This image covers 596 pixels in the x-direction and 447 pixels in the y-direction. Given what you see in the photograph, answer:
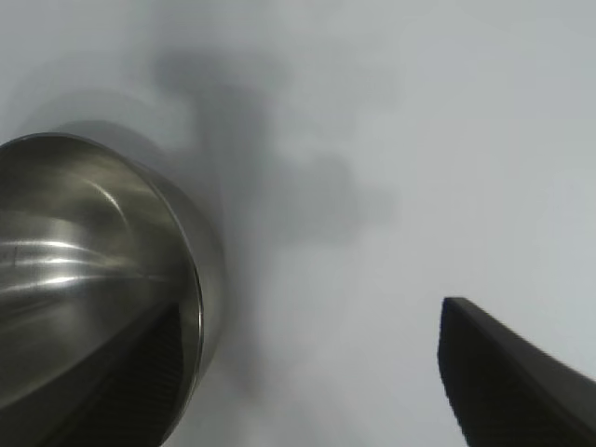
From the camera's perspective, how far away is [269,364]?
1.061ft

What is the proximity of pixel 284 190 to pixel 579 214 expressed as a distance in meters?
0.177

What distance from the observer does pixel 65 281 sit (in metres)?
0.344

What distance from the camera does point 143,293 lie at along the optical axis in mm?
341

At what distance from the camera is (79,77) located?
36.2 centimetres

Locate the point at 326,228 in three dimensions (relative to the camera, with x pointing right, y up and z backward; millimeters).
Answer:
(17, -10, -313)

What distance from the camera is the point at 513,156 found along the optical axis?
28.4cm

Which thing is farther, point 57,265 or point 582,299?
point 57,265

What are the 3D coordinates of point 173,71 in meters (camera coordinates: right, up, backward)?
(-0.091, 0.101, -0.342)

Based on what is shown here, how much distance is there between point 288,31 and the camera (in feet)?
1.050

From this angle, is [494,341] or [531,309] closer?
[494,341]

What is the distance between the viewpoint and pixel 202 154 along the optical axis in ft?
1.101

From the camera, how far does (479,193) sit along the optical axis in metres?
0.289

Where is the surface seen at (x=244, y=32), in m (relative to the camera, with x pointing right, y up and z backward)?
(-0.039, 0.123, -0.328)

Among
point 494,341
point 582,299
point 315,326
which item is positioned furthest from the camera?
point 315,326

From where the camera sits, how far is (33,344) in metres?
0.322

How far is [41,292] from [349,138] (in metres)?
0.237

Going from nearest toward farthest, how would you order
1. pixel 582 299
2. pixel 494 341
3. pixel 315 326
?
pixel 494 341
pixel 582 299
pixel 315 326

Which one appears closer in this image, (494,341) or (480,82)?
(494,341)

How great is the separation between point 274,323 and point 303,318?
0.81 inches

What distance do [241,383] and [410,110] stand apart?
21.3 centimetres

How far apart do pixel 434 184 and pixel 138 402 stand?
0.781 feet

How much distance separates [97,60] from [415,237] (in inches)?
10.40
